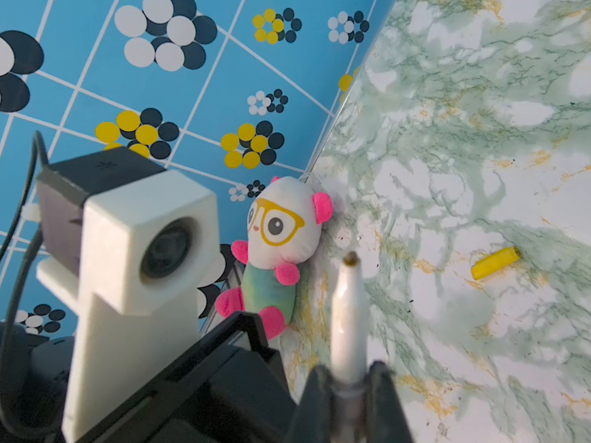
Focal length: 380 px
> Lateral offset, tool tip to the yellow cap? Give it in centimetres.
12.8 centimeters right.
